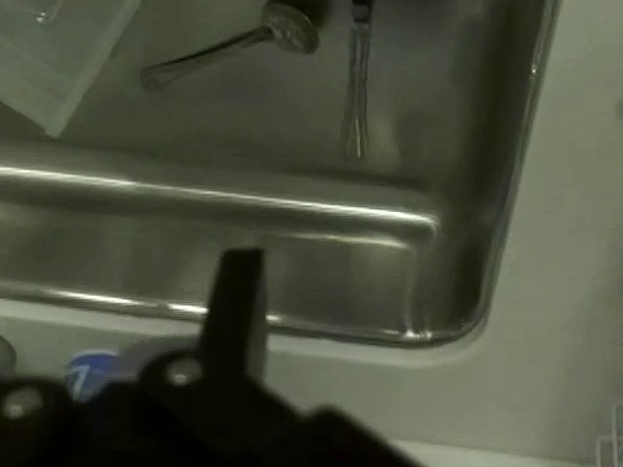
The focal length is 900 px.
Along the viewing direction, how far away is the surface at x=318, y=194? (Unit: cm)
Looks like 68 cm.
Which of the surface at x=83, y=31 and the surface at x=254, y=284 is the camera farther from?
It's the surface at x=83, y=31.
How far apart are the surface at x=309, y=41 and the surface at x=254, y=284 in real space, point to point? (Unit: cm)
I'd say 47 cm.
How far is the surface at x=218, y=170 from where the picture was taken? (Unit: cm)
Roughly 69 cm from the viewpoint.
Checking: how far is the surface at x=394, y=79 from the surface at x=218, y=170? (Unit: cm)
Just about 16 cm.
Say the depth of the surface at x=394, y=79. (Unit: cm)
Depth: 61 cm.
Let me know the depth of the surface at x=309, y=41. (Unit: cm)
Estimated at 59 cm.
